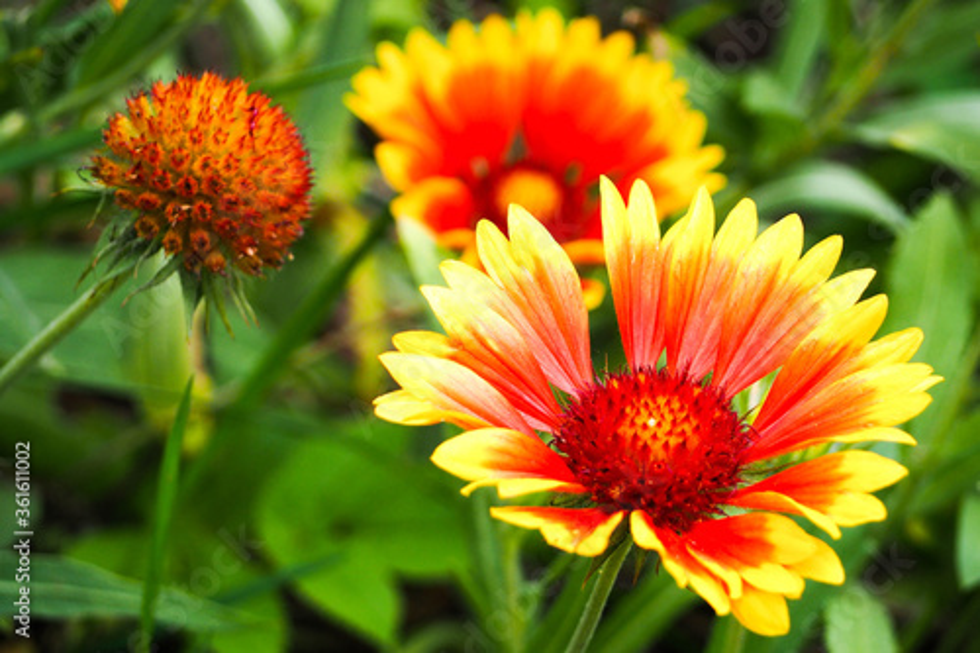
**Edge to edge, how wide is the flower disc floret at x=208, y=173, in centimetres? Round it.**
3

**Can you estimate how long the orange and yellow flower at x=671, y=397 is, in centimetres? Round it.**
6

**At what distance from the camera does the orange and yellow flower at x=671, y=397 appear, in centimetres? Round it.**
21

